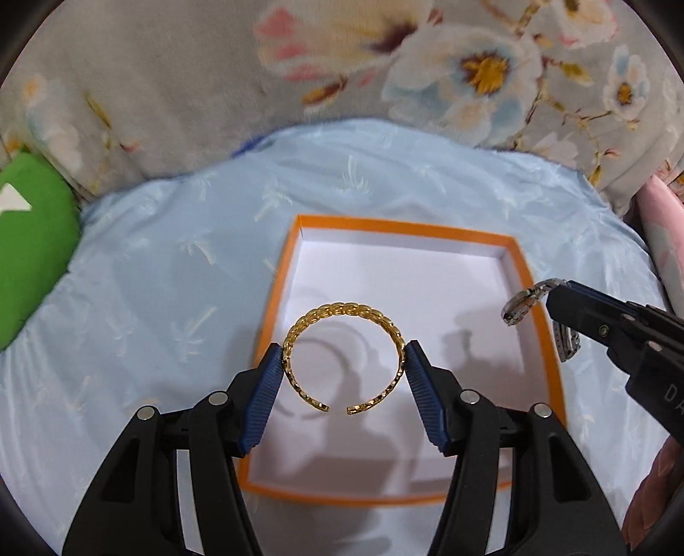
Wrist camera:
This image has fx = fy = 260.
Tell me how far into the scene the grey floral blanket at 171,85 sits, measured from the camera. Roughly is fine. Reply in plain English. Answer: Seen from the camera, the grey floral blanket at 171,85 lies at a depth of 19 centimetres.
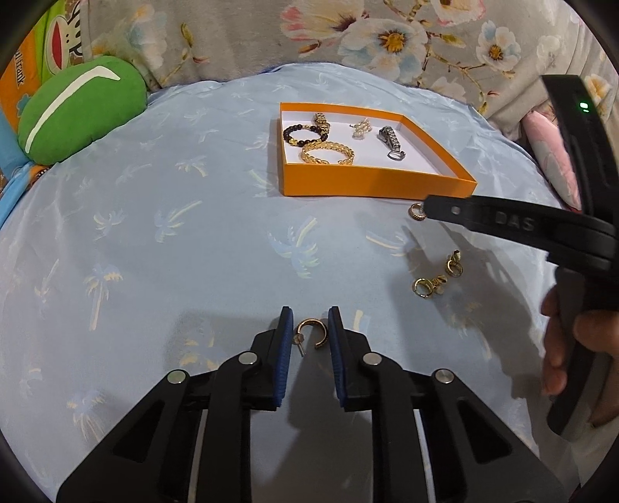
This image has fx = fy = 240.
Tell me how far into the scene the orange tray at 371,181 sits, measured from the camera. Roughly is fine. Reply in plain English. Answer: Seen from the camera, the orange tray at 371,181 lies at a depth of 20 centimetres.
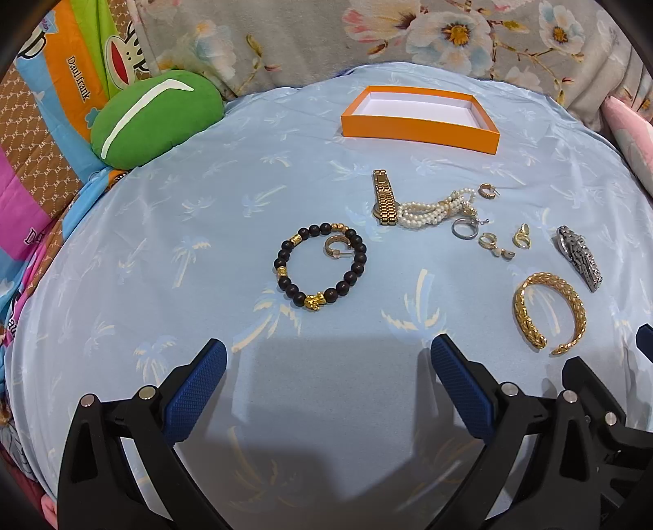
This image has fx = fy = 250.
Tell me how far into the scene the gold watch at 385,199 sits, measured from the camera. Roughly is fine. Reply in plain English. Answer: Seen from the camera, the gold watch at 385,199 lies at a depth of 19 centimetres.
